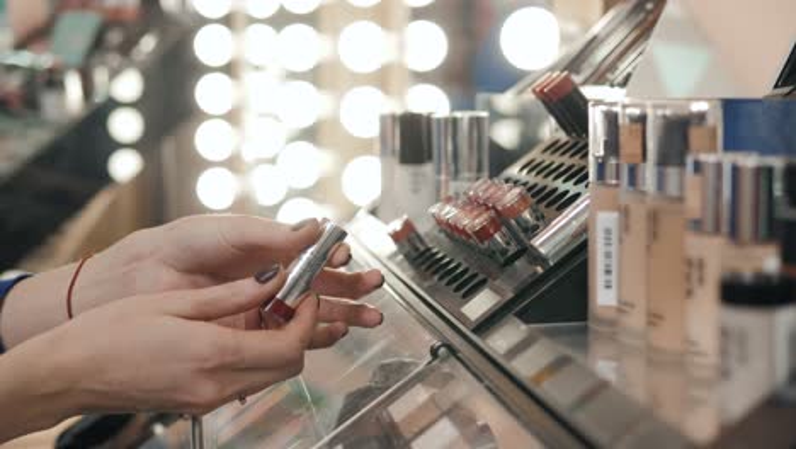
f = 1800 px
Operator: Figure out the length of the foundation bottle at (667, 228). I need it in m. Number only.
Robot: 0.119
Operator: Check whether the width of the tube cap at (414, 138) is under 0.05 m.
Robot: yes
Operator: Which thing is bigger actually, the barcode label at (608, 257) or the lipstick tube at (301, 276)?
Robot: lipstick tube
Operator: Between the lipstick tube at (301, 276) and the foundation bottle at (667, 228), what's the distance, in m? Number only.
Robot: 0.248
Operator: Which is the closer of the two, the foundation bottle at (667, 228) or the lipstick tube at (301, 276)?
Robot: foundation bottle
